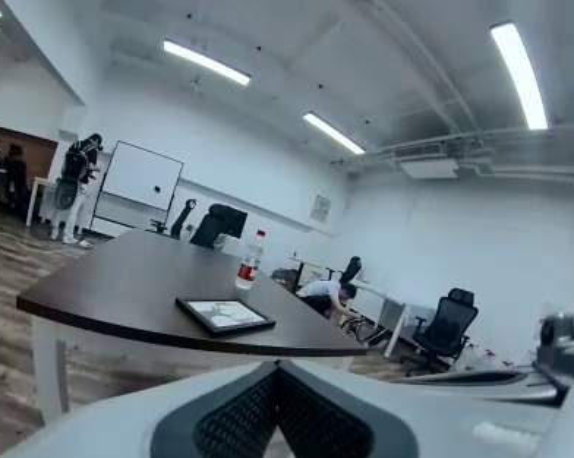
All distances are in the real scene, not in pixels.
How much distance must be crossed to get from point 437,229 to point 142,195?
5106 millimetres

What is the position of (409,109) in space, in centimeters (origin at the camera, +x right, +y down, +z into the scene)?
(186.7, -187.4, 300.0)

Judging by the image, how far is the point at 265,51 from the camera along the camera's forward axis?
9.208 feet

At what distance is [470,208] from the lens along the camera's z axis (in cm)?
306.8

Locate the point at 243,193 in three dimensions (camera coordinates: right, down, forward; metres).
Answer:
(-0.854, -0.708, 4.343)

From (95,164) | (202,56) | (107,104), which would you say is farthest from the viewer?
(107,104)

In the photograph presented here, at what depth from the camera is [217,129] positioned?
13.053 ft

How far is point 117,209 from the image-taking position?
10.708ft

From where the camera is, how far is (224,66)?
247.7cm

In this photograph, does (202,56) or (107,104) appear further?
(107,104)

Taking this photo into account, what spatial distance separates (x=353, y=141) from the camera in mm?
3486

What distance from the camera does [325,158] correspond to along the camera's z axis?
5.139 meters

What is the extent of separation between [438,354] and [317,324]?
7.641 feet

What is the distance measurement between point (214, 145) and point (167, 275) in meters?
3.916

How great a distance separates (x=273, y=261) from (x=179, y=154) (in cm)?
289.7

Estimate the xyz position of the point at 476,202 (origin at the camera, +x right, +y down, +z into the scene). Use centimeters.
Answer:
(308.4, -49.7, 300.8)

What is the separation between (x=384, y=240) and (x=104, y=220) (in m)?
5.230

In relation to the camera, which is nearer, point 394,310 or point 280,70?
point 280,70

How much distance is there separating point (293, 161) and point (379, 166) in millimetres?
2033

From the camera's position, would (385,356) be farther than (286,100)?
No

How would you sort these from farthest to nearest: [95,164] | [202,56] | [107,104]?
[107,104]
[95,164]
[202,56]

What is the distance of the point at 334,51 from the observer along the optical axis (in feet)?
8.303

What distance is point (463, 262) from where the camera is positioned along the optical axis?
290.8 cm
